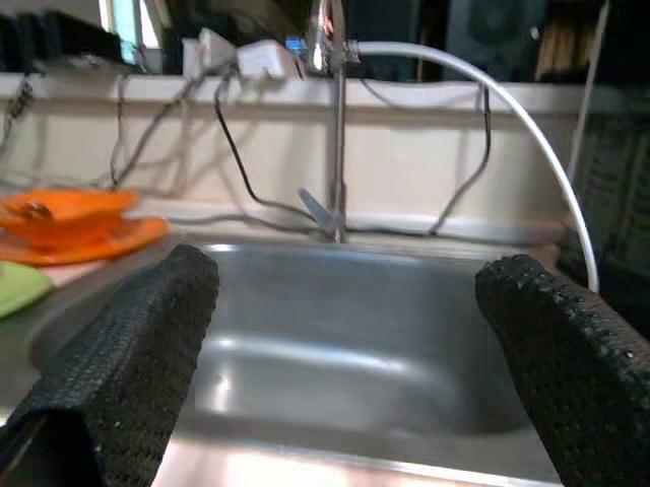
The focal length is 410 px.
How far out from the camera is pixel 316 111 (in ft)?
2.075

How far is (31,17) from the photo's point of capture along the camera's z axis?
705 mm

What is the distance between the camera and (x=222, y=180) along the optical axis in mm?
688

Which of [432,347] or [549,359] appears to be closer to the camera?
[549,359]

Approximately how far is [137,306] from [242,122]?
2.054 ft

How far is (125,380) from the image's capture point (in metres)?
0.060

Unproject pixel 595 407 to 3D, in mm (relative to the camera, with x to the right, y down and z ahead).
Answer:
(42, 27, 63)

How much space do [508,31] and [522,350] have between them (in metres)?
0.624

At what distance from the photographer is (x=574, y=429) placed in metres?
0.068

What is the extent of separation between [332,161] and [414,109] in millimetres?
147

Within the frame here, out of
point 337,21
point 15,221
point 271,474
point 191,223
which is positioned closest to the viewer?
point 271,474

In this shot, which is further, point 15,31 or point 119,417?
point 15,31

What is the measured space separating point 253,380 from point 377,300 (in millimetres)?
209

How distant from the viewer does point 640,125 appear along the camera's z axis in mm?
376

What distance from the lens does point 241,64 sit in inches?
22.87

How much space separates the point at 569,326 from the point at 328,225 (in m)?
0.508

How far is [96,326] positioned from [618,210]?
46.8 cm

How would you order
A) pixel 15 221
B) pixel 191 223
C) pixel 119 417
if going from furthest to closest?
pixel 191 223
pixel 15 221
pixel 119 417

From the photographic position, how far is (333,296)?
1.940ft

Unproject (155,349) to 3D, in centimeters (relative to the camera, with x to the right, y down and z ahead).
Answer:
(-2.9, 1.9, 6.9)

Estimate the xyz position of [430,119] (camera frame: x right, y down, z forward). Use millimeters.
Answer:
(154, -176, 604)

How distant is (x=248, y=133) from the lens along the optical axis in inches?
25.93

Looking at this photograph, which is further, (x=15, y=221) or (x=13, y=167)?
(x=13, y=167)
